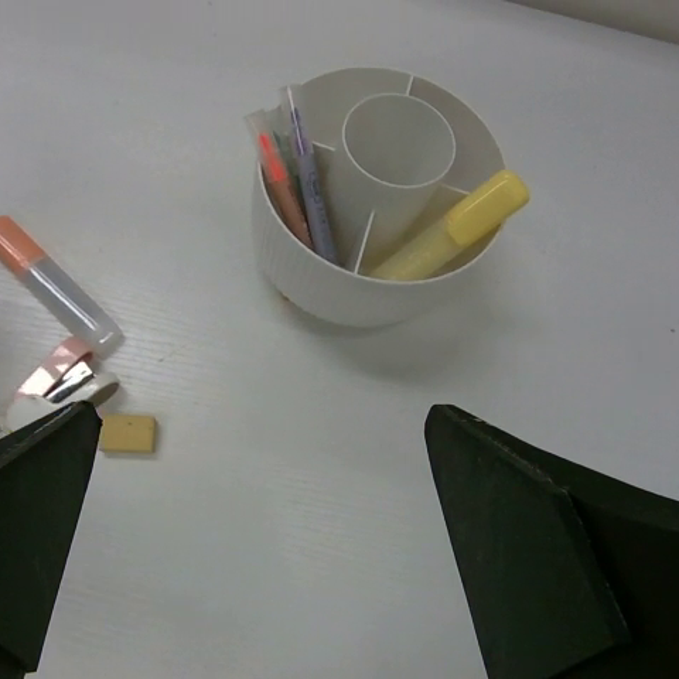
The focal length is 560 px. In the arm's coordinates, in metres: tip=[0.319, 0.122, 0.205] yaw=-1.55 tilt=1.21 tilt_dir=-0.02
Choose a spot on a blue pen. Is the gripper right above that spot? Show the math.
Blue pen: at (321, 234)
Where the gripper would land: (235, 486)
Error right in the image ≈ 0.046 m
Error up in the image ≈ 0.132 m
Image right, in the arm's axes = (cos(yaw), sin(yaw)) = (cos(-1.55), sin(-1.55)) = (0.021, -1.000)
Image up, in the arm's axes = (-sin(yaw), cos(yaw)) = (1.000, 0.021)
Move = error right × image right + error up × image up = 0.046 × (0.021, -1.000) + 0.132 × (1.000, 0.021) = (0.133, -0.043) m
Goal = tip + move = (0.319, 0.122) + (0.133, -0.043) = (0.452, 0.079) m
Length of the move = √(0.133² + (-0.043)²) = 0.140 m
Lined up (within 0.02 m)? 0.140 ≥ 0.02, so no
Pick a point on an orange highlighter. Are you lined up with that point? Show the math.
Orange highlighter: at (62, 297)
Where the gripper would land: (235, 486)
Error right in the image ≈ -0.114 m
Error up in the image ≈ 0.118 m
Image right, in the arm's axes = (cos(yaw), sin(yaw)) = (cos(-1.55), sin(-1.55)) = (0.021, -1.000)
Image up, in the arm's axes = (-sin(yaw), cos(yaw)) = (1.000, 0.021)
Move = error right × image right + error up × image up = -0.114 × (0.021, -1.000) + 0.118 × (1.000, 0.021) = (0.116, 0.116) m
Goal = tip + move = (0.319, 0.122) + (0.116, 0.116) = (0.435, 0.238) m
Length of the move = √(0.116² + 0.116²) = 0.164 m
Lined up (within 0.02 m)? 0.164 ≥ 0.02, so no
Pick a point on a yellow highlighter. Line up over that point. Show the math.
Yellow highlighter: at (504, 194)
Where the gripper would land: (235, 486)
Error right in the image ≈ 0.140 m
Error up in the image ≈ 0.142 m
Image right, in the arm's axes = (cos(yaw), sin(yaw)) = (cos(-1.55), sin(-1.55)) = (0.021, -1.000)
Image up, in the arm's axes = (-sin(yaw), cos(yaw)) = (1.000, 0.021)
Move = error right × image right + error up × image up = 0.140 × (0.021, -1.000) + 0.142 × (1.000, 0.021) = (0.145, -0.137) m
Goal = tip + move = (0.319, 0.122) + (0.145, -0.137) = (0.464, -0.015) m
Length of the move = √(0.145² + (-0.137)²) = 0.199 m
Lined up before moving (within 0.02 m)? 0.199 ≥ 0.02, so no
